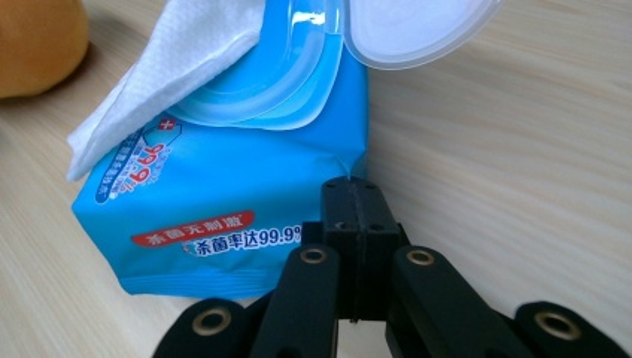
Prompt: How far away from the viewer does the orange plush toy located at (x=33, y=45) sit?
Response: 9.1in

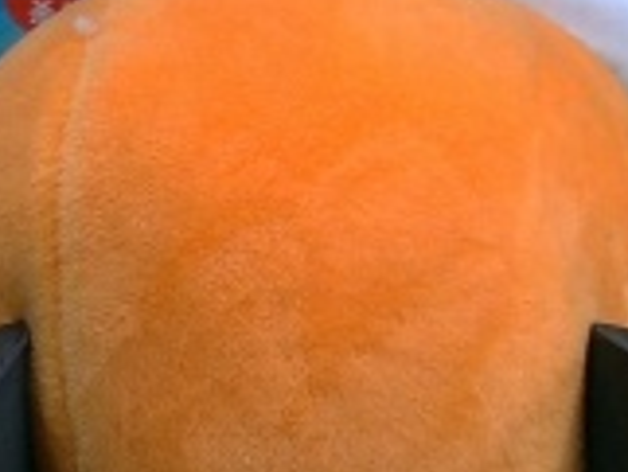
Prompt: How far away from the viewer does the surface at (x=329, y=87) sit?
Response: 3.5in

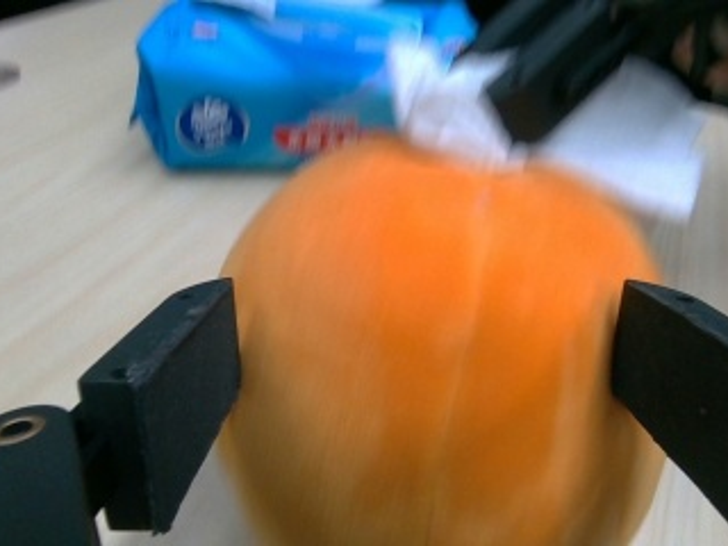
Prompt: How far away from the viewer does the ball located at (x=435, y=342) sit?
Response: 3.8in

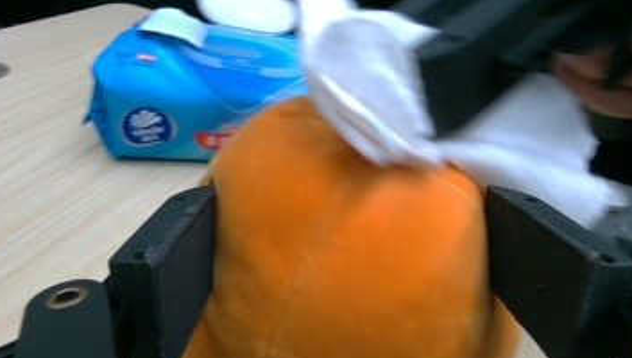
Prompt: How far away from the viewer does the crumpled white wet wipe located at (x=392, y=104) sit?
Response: 3.1in

